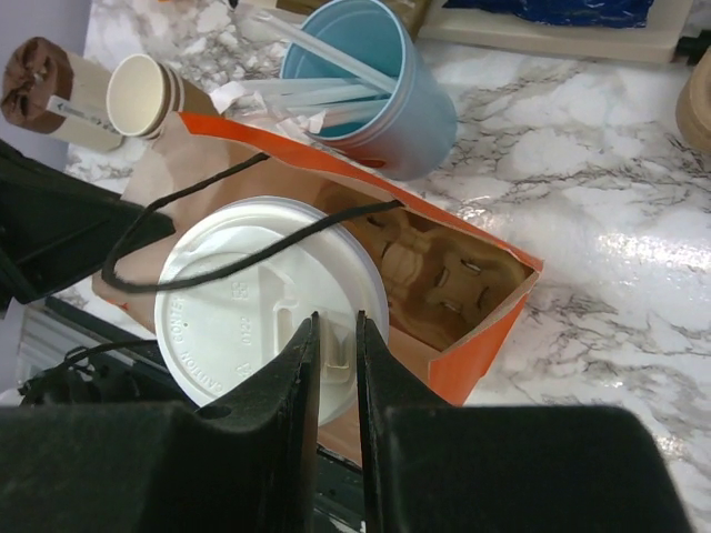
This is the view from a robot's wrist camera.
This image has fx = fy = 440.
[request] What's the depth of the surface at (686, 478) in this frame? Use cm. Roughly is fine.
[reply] 35 cm
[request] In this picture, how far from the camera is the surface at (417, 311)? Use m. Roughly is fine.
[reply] 0.40 m
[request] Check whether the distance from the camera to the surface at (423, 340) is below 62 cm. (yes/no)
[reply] Yes
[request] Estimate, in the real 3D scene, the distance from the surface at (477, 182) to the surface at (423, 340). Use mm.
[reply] 164 mm
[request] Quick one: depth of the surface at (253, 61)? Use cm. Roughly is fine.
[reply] 55 cm
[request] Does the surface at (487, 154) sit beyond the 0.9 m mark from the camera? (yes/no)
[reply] No
